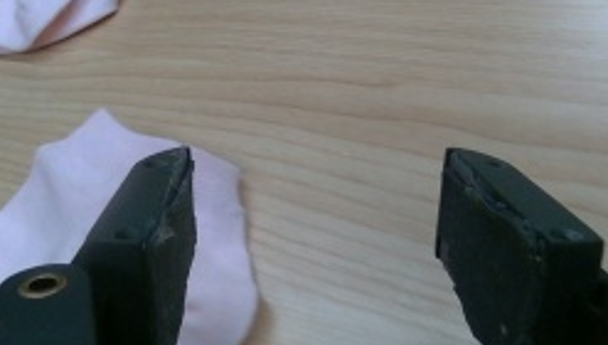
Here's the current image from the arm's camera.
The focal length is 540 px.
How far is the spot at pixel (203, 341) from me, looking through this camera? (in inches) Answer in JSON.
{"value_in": 5.9}
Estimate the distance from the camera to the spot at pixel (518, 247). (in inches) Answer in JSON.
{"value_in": 2.9}
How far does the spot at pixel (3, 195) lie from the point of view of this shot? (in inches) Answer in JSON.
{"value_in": 8.1}
